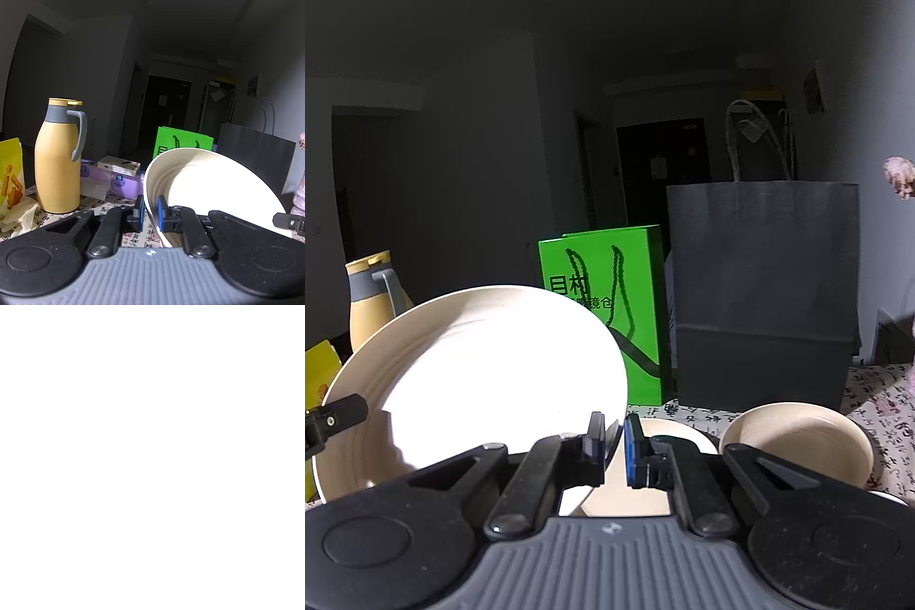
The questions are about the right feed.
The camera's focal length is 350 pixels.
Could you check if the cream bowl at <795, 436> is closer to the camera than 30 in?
Yes
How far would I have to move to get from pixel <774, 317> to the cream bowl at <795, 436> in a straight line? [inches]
About 6.5 in
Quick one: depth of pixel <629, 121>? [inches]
About 156.5 in
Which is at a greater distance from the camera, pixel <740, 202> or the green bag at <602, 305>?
The green bag at <602, 305>
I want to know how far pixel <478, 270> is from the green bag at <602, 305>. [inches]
About 107.0 in
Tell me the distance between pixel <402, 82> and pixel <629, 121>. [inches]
About 107.2 in
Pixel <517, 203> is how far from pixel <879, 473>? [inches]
About 113.0 in
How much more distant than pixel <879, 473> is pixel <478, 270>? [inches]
About 104.8 in
